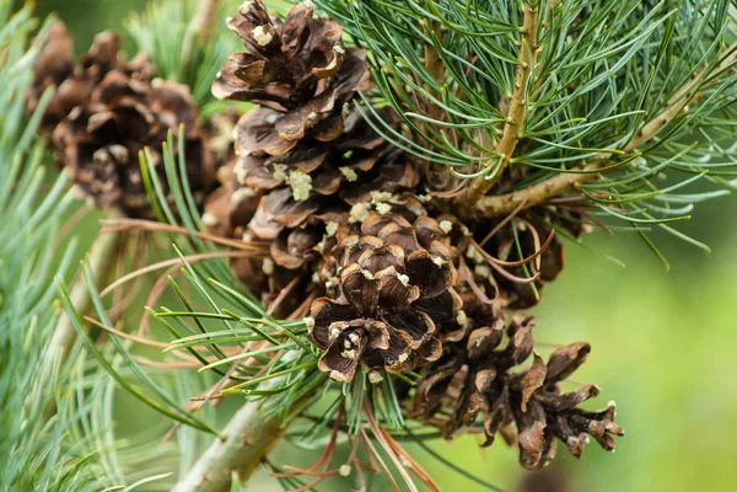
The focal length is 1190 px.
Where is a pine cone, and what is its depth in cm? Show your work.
Position in the image: (514, 394)
Opposite edges: (428, 367), (622, 431)
Size in the image = √((622 − 428)² + (431 − 367)²) = 204 px
Physical size ≈ 5.7 cm
Depth = focal length × physical size ÷ size in the image = 1190 × 5.7 ÷ 204 = 33.2 cm
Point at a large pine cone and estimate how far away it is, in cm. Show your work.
Position in the image: (114, 121)
Opposite edges: (46, 39), (198, 199)
Size in the image = √((198 − 46)² + (199 − 39)²) = 221 px
Physical size ≈ 7.8 cm
Depth = focal length × physical size ÷ size in the image = 1190 × 7.8 ÷ 221 = 42.0 cm
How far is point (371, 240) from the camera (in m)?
0.320
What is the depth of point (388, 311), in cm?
31.5
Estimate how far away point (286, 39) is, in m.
0.328
